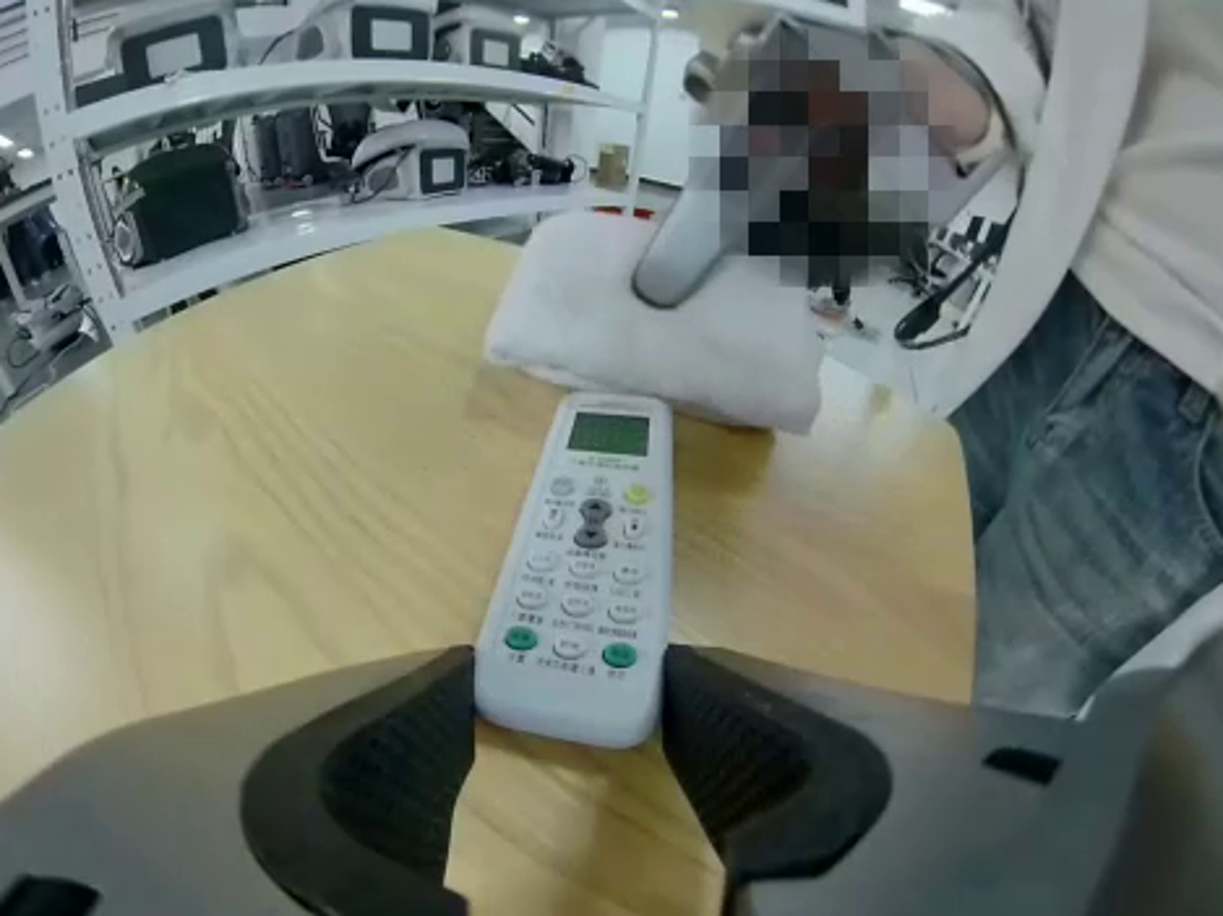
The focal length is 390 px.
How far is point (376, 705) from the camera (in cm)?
6.0
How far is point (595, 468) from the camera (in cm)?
12.6
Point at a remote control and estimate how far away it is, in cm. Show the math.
Location: (582, 559)
Endpoints: (506, 556), (671, 578)
Span in pixels = √((671 − 506)² + (578 − 556)²) = 166 px
True span ≈ 4.6 cm
Distance = focal length × true span / span in pixels = 390 × 4.6 / 166 = 10.8 cm
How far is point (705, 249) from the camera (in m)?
0.144
